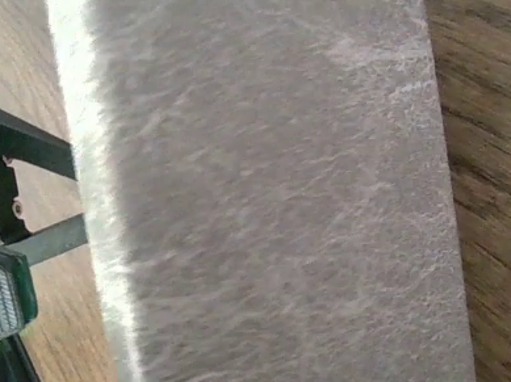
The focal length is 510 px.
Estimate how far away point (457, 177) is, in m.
0.118
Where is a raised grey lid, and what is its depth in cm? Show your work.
Position in the image: (273, 236)
Edge pixels: (95, 270), (453, 213)
Span in the image = √((453 − 95)² + (270 − 213)²) = 363 px
Real span ≈ 5.9 cm
Depth = focal length × real span ÷ span in the image = 510 × 5.9 ÷ 363 = 8.3 cm
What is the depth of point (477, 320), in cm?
11.9
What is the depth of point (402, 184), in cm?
8.5
